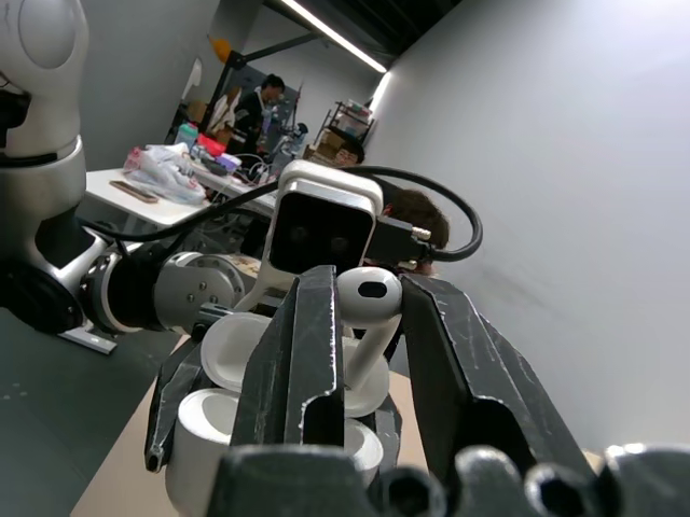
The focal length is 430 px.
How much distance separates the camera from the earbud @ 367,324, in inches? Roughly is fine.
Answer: It's 4 inches away.
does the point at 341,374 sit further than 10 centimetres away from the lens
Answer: No.
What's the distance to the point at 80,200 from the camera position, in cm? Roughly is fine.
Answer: I'd say 27 centimetres.
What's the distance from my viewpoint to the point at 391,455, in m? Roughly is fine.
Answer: Estimated at 0.13 metres.
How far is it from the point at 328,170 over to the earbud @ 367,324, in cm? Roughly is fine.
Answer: Close to 10 centimetres.
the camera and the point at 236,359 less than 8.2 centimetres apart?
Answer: No.
